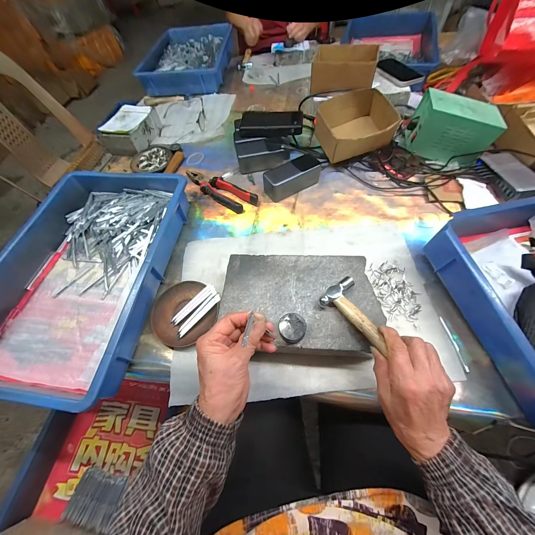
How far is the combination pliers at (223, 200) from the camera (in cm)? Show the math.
Edge pixels: (186, 171), (257, 205)
True size across the view: about 18.9 cm
Size in the image = sqrt((257 - 186)^2 + (205 - 171)^2) = 79 px
Focal length: about 240 px
Depth = focal length * true size / size in the image = 240 * 18.9 / 79 = 57.4 cm
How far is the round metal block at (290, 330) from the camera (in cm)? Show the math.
Edge pixels: (292, 312), (292, 344)
True size across the view: about 4.5 cm
Size in the image = 344 - 312 = 32 px
Depth = focal length * true size / size in the image = 240 * 4.5 / 32 = 33.8 cm
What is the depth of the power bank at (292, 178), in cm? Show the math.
Edge pixels: (264, 190), (320, 163)
True size across the view: about 14.5 cm
Size in the image = sqrt((320 - 264)^2 + (190 - 163)^2) = 62 px
Depth = focal length * true size / size in the image = 240 * 14.5 / 62 = 56.1 cm
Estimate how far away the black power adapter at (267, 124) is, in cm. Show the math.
Edge pixels: (239, 124), (303, 124)
True size across the view: about 16.2 cm
Size in the image = 303 - 239 = 64 px
Depth = focal length * true size / size in the image = 240 * 16.2 / 64 = 60.8 cm
